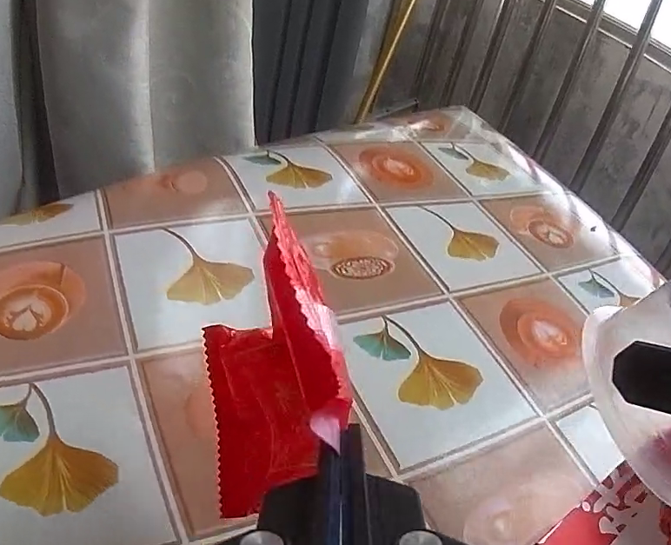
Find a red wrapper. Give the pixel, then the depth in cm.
275,367, 12.7 cm
